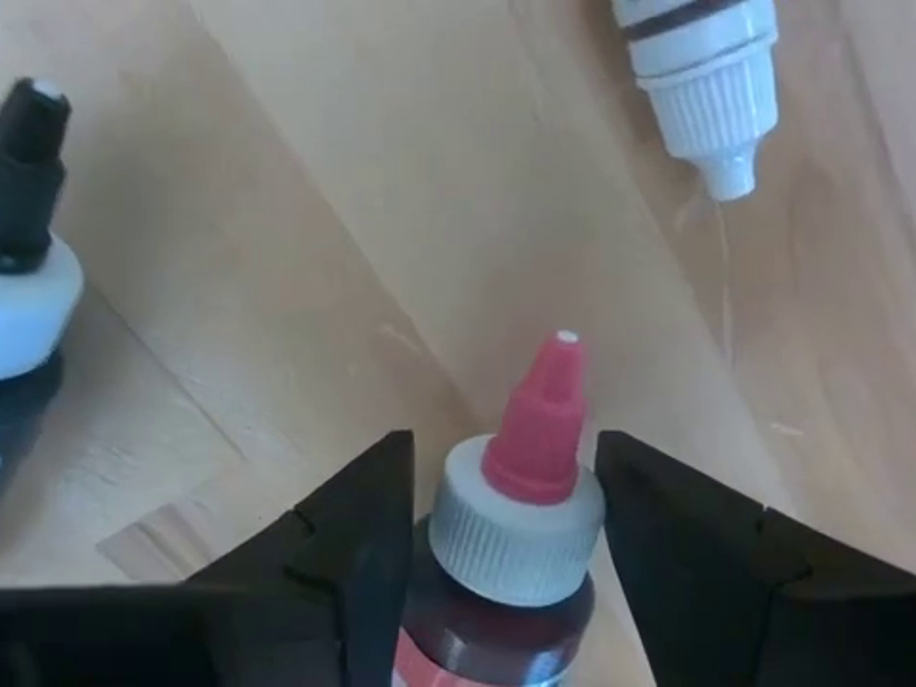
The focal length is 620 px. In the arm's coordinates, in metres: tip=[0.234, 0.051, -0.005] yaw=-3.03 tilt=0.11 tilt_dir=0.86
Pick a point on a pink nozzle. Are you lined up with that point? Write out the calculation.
Pink nozzle: pixel (531, 470)
Going straight down, the gripper lands at: (506, 452)
Gap right in the image: about 0.003 m
Gap up in the image: about 0.009 m, ignoring height (the point only appears below the landing spot because of the viewpoint)
Image right, in the arm's axes = (cos(yaw), sin(yaw)) = (cos(-3.03), sin(-3.03)) = (-0.994, -0.111)
Image up, in the arm's axes = (-sin(yaw), cos(yaw)) = (0.111, -0.994)
Move = gap right * image right + gap up * image up = 0.003 * (-0.994, -0.111) + 0.009 * (0.111, -0.994) = (-0.002, -0.009) m
Goal = tip + move = (0.234, 0.051) + (-0.002, -0.009) = (0.232, 0.042) m
Distance to move = sqrt((-0.002)^2 + (-0.009)^2) = 0.009 m
Lined up (within 0.02 m)? 0.009 < 0.02, so yes
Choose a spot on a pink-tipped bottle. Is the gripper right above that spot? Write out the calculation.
Pink-tipped bottle: pixel (497, 613)
Going straight down, the gripper lands at: (506, 452)
Gap right in the image: about -0.001 m
Gap up in the image: about -0.012 m
Image right, in the arm's axes = (cos(yaw), sin(yaw)) = (cos(-3.03), sin(-3.03)) = (-0.994, -0.111)
Image up, in the arm's axes = (-sin(yaw), cos(yaw)) = (0.111, -0.994)
Move = gap right * image right + gap up * image up = -0.001 * (-0.994, -0.111) + (-0.012) * (0.111, -0.994) = (0.000, 0.012) m
Goal = tip + move = (0.234, 0.051) + (0.000, 0.012) = (0.234, 0.063) m
Distance to move = sqrt(0.000^2 + 0.012^2) = 0.012 m
Lined up (within 0.02 m)? 0.012 < 0.02, so yes
